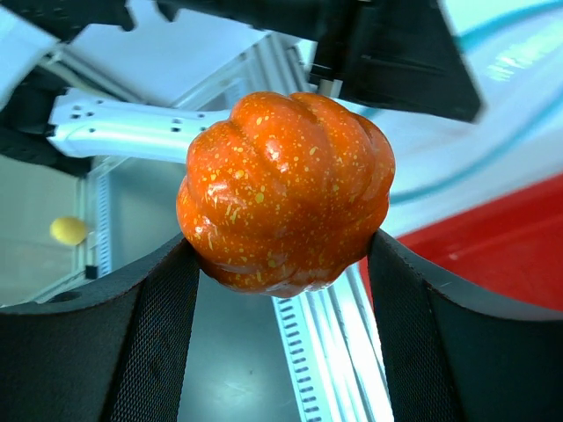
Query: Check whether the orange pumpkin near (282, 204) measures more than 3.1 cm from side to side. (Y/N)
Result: Y
